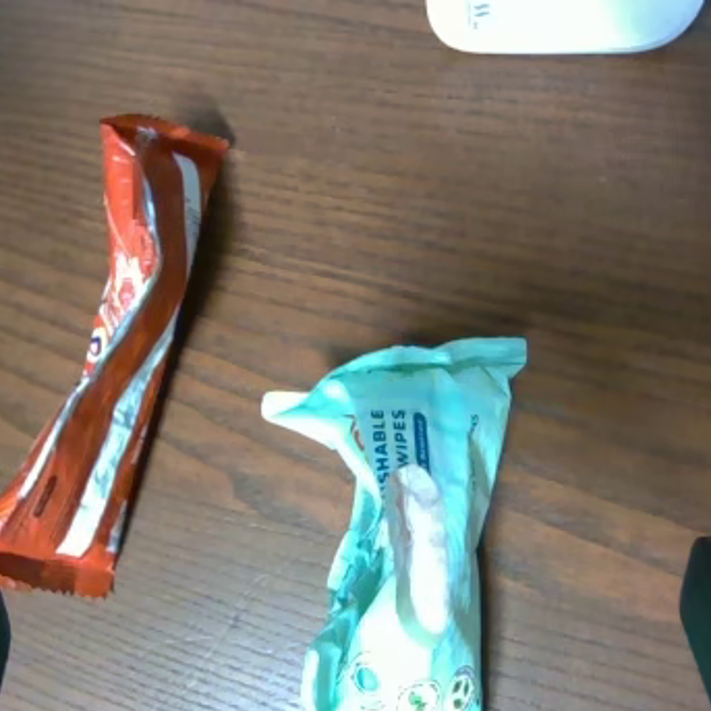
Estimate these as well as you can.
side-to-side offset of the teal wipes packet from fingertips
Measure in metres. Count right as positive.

+0.023

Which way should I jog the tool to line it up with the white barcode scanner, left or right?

right

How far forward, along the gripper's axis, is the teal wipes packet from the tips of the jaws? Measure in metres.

0.098

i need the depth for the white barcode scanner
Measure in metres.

0.228

